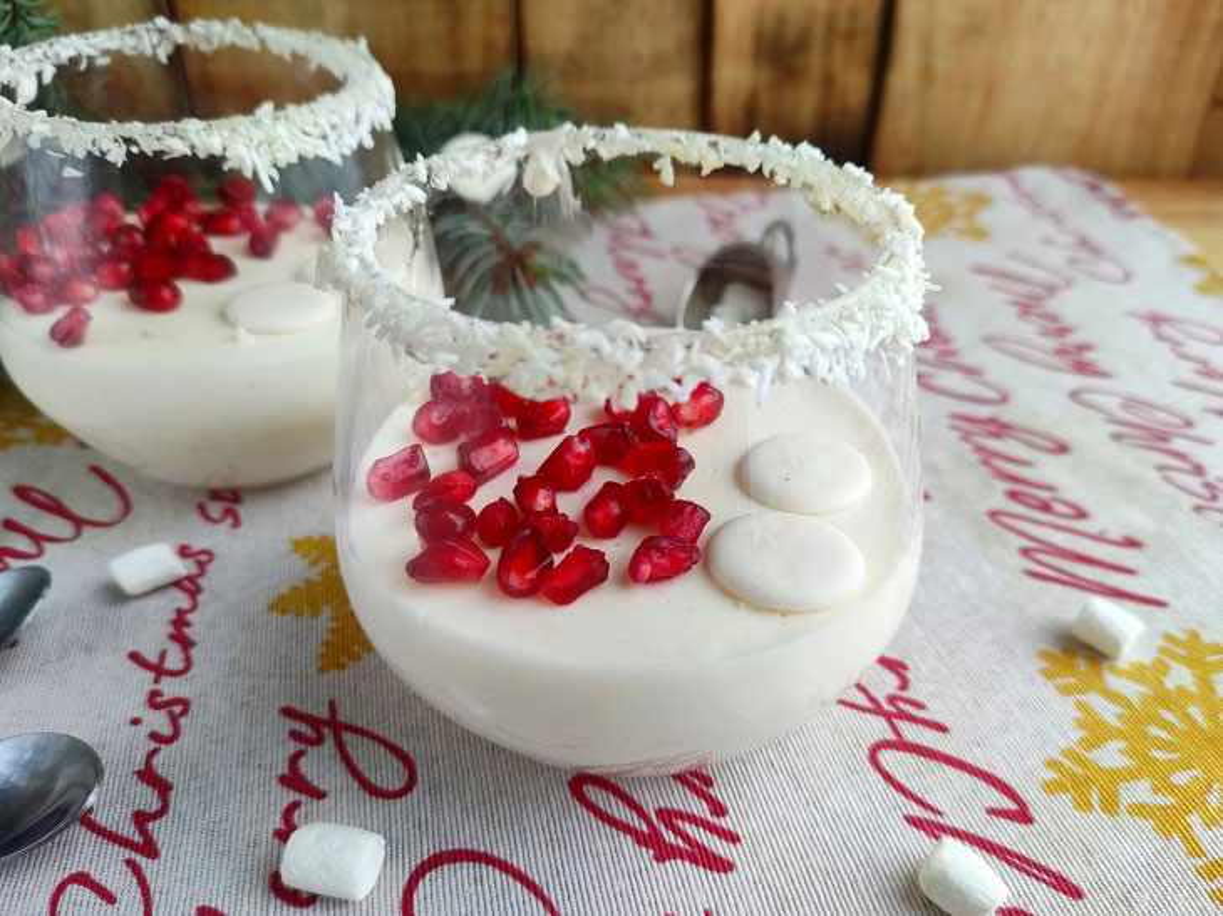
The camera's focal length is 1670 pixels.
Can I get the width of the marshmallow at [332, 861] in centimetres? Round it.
1 centimeter.
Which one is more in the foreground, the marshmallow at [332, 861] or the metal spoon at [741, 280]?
The marshmallow.
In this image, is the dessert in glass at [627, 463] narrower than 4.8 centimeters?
No.
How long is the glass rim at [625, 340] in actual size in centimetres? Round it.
8 centimeters.
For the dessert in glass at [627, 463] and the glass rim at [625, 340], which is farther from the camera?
The dessert in glass.
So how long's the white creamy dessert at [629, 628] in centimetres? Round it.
8 centimeters.
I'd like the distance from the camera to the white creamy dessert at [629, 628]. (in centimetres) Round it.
23 centimeters.
